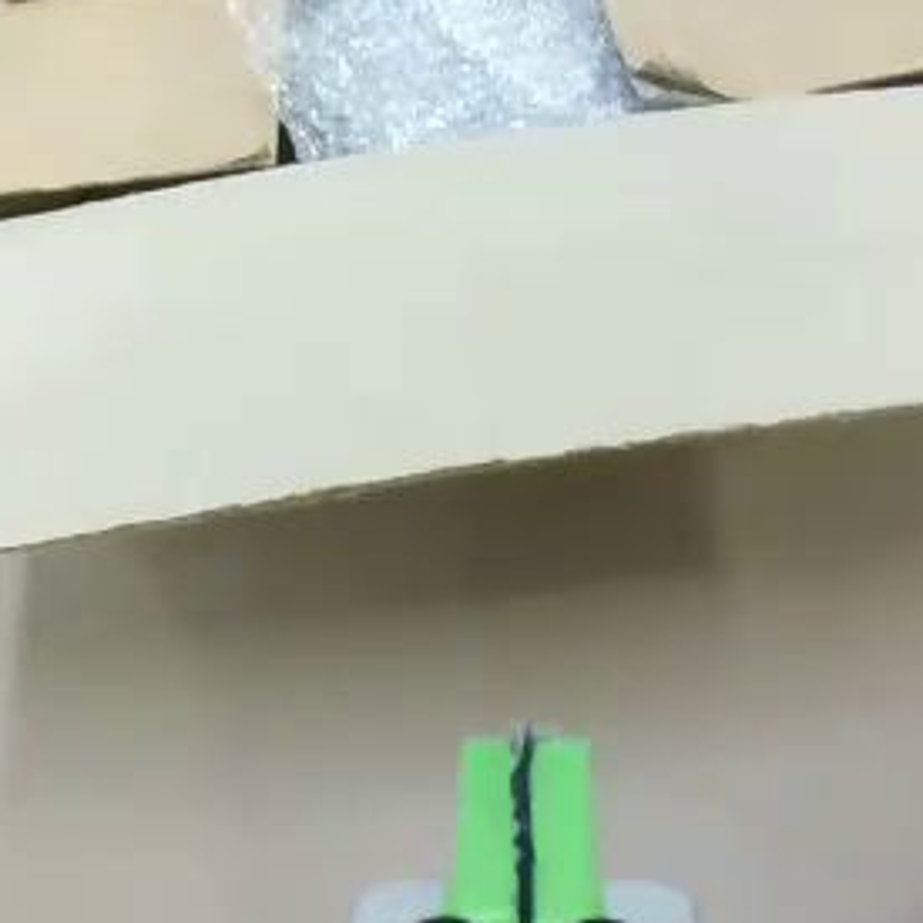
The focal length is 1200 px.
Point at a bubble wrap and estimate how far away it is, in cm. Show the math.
Location: (414, 38)
Edge pixels: (256, 62), (601, 11)
Apparent size = sqrt((601 - 256)^2 + (62 - 11)^2) = 349 px
Physical size: about 11.7 cm
Distance = focal length * physical size / apparent size = 1200 * 11.7 / 349 = 40.2 cm
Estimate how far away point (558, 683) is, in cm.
35.8
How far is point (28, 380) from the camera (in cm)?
30.5
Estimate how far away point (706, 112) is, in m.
0.34
